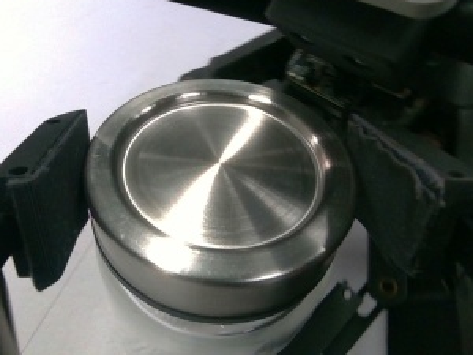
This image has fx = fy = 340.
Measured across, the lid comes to 67mm.
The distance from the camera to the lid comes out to 93mm.
